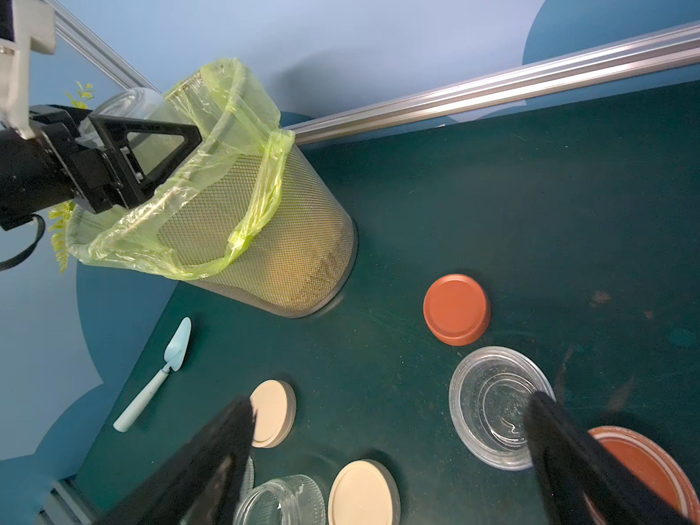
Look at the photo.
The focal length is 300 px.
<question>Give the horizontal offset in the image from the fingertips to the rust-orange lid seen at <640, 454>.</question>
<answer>Right: 0.222 m.</answer>
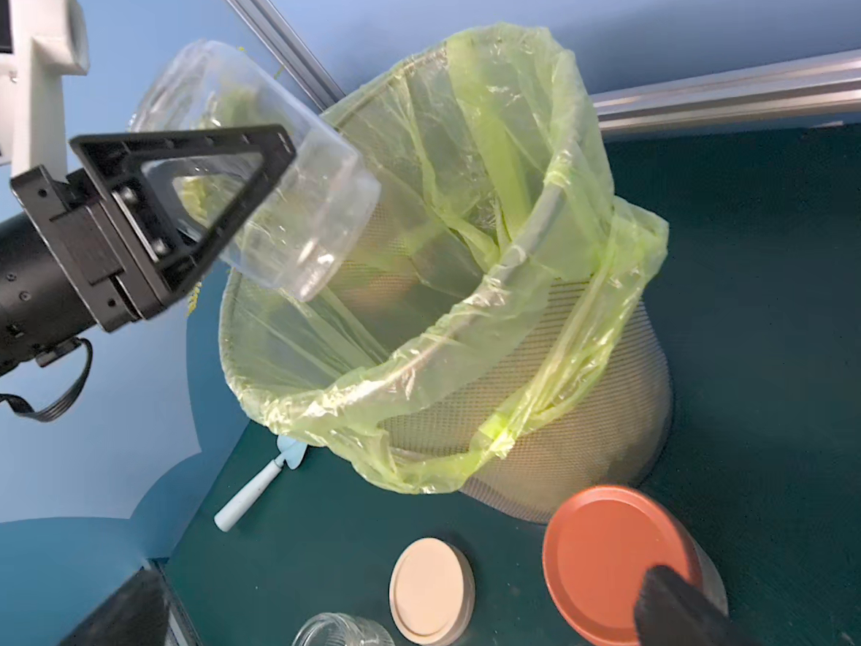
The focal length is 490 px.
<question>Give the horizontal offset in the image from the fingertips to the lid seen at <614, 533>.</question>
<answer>Right: 0.130 m.</answer>
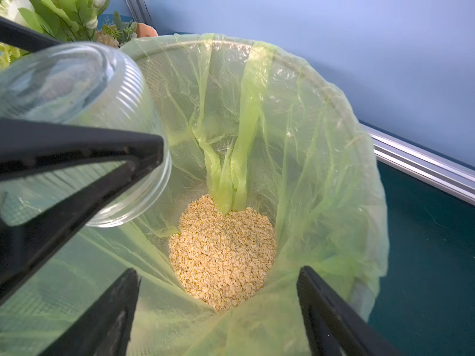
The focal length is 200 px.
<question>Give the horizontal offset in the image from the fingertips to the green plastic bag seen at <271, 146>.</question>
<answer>Right: 0.067 m.</answer>
